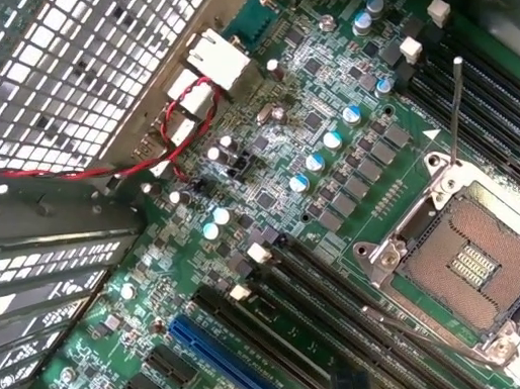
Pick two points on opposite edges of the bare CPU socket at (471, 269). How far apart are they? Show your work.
Actual size ≈ 4.9 cm
Edge pixels: (444, 305), (506, 225)
Size in the image = √((506 - 444)² + (305 - 225)²) = 101 px
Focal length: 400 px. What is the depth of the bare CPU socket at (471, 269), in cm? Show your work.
Distance from the camera = focal length · actual size / size in the image = 400 · 4.9 / 101 = 19.4 cm
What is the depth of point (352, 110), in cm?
18.8
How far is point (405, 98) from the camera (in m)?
0.194
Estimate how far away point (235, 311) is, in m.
0.200
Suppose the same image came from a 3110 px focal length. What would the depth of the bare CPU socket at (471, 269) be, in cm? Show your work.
Distance from the camera = focal length · actual size / size in the image = 3110 · 4.9 / 101 = 150.9 cm
